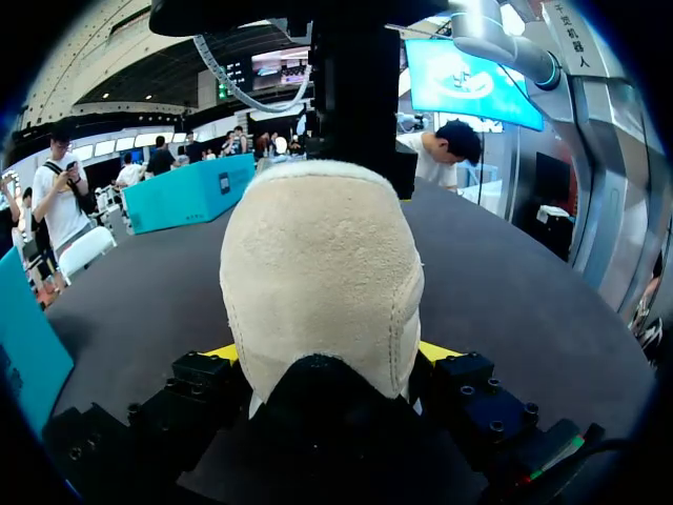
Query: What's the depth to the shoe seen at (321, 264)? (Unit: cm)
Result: 5.9
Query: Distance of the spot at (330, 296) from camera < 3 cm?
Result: nope
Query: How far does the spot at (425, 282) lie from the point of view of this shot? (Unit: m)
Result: 0.209
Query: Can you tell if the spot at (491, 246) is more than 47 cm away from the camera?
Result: nope
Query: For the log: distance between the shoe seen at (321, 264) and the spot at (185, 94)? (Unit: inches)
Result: 321.8
